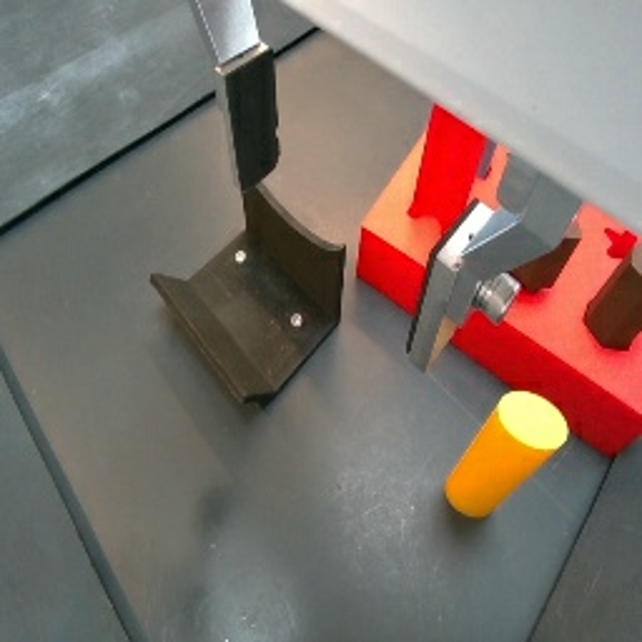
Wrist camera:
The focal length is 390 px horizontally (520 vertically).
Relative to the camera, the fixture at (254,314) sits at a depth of 0.339 m.
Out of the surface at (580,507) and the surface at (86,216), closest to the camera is the surface at (580,507).
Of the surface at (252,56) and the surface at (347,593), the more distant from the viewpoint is the surface at (347,593).
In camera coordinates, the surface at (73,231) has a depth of 0.390 m.
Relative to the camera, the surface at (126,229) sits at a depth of 0.391 m.
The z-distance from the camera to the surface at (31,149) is 0.393 m.
